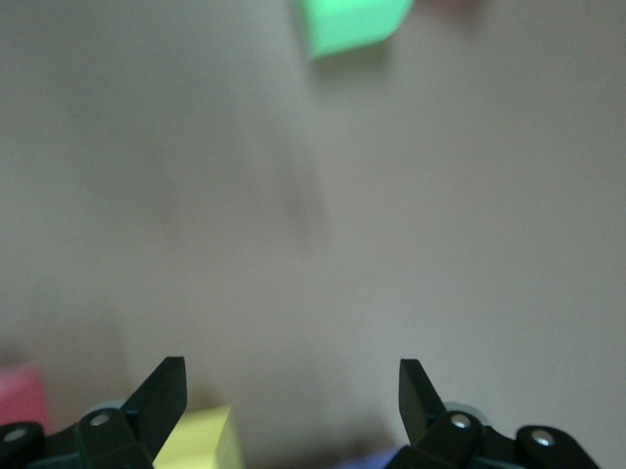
[request] The green block @ (339, 24) left of the gripper? Write 1 for yes and 0 for no.
[reply] 0
[request] from the fingertips, is the yellow block @ (202, 442) under 7.2 centimetres away
Write 1 for yes and 0 for no.
[reply] 0
[request] Suppose you drive the end effector forward by 3.8 centimetres. Would you still come up short of the green block @ (339, 24)? Write 1 for yes and 0 for no.
[reply] 1
[request] tell me up or down in the wrist image to point at the green block @ (339, 24)
[reply] up
